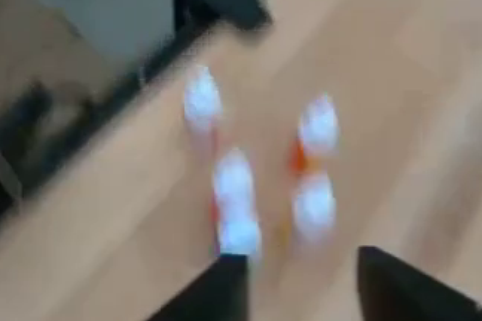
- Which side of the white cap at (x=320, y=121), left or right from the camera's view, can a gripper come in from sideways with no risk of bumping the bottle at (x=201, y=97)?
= right
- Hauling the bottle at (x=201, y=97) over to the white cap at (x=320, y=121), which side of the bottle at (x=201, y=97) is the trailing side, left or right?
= left
